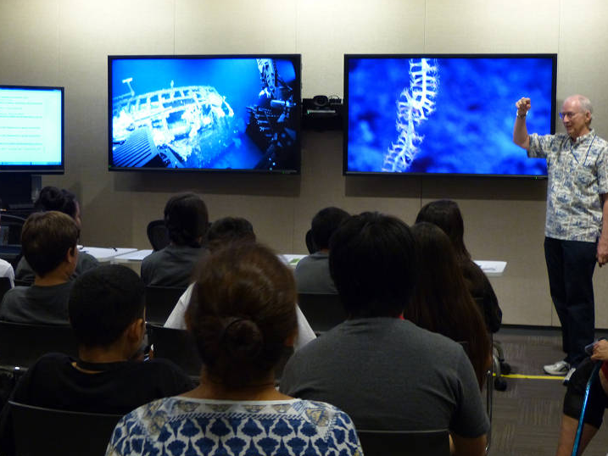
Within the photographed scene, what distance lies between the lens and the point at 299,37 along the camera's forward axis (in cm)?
660

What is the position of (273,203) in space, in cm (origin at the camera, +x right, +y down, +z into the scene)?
(-26, -20, 679)

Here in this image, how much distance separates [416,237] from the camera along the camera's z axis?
2552mm

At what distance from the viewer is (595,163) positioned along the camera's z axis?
16.0 ft

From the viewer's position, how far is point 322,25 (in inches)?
257

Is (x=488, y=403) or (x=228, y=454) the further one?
(x=488, y=403)

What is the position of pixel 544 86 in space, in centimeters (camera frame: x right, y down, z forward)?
(178, -105, 597)

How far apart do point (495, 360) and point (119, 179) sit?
4166 millimetres

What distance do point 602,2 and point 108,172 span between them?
426 cm

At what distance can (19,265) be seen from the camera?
3898mm

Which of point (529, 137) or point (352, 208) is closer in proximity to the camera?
point (529, 137)

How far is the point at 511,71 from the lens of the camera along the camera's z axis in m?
6.01

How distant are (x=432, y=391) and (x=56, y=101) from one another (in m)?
5.63

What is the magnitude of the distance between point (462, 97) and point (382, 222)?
446cm

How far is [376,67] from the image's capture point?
6.23 m

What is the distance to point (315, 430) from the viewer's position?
1.28 meters

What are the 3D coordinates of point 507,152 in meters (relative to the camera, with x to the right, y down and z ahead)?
(1.53, -0.56, 6.07)

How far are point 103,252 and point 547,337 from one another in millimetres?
3368

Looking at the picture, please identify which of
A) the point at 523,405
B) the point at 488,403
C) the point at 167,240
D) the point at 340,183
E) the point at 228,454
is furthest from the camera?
the point at 340,183

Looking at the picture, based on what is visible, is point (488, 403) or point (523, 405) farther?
point (523, 405)

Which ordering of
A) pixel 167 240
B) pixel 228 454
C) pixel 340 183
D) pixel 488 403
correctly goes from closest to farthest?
pixel 228 454
pixel 488 403
pixel 167 240
pixel 340 183

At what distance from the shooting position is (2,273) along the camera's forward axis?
148 inches

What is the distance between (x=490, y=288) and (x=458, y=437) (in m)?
1.55
